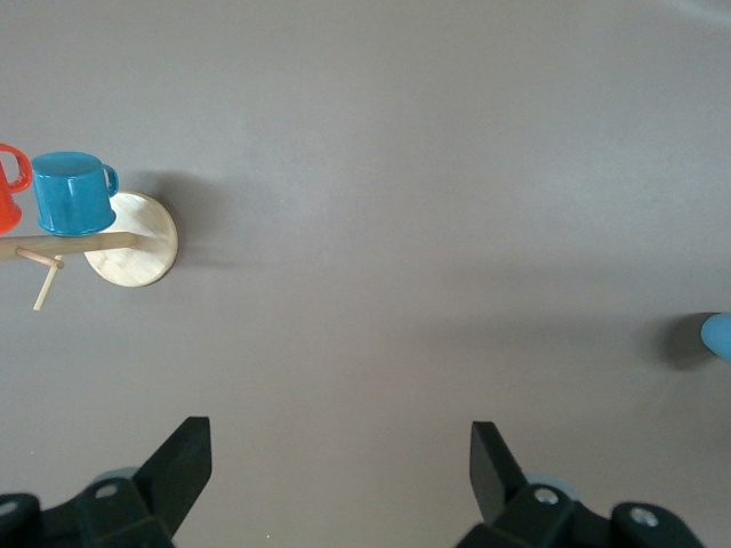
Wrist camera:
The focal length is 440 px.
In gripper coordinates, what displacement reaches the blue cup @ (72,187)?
left: 29.3 cm, up: 13.0 cm, forward: 29.6 cm
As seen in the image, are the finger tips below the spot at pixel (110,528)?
no
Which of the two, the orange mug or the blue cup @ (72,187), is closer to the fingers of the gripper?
the orange mug
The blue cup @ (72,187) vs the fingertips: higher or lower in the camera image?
higher
